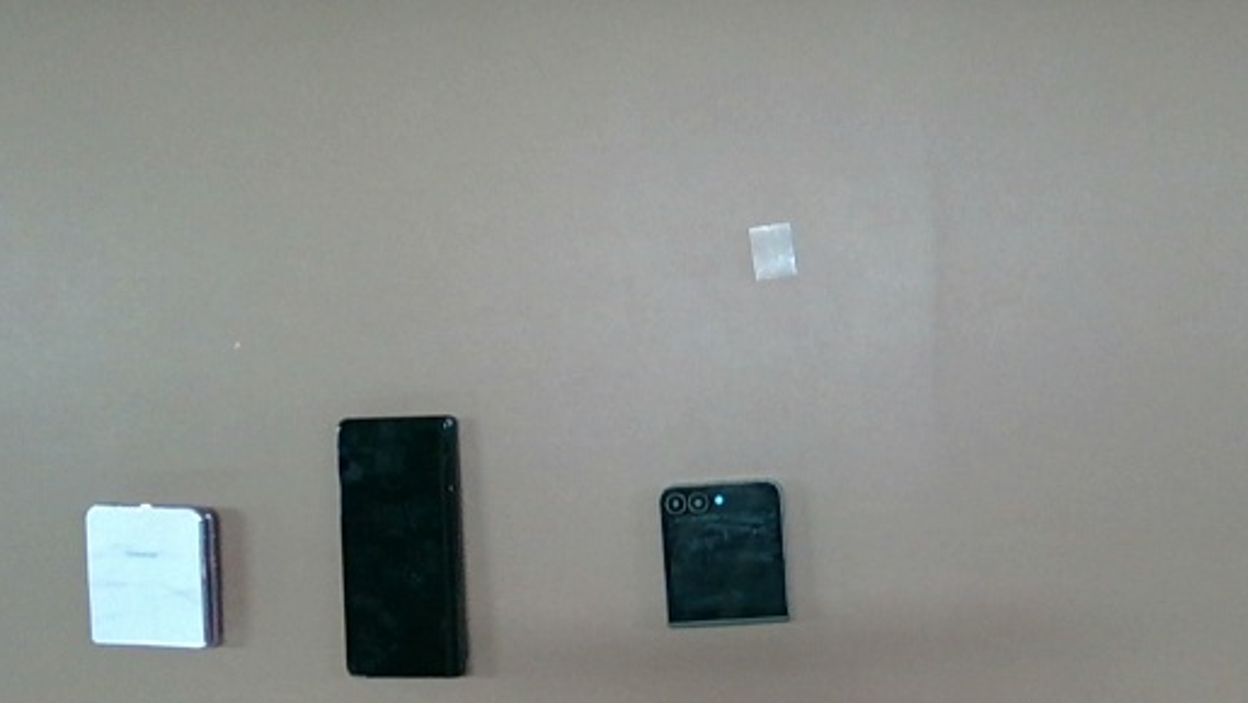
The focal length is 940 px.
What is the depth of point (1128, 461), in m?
0.538
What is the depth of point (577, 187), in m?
0.542
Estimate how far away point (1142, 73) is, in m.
0.521
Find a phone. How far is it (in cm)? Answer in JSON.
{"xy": [401, 507], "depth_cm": 55.6}
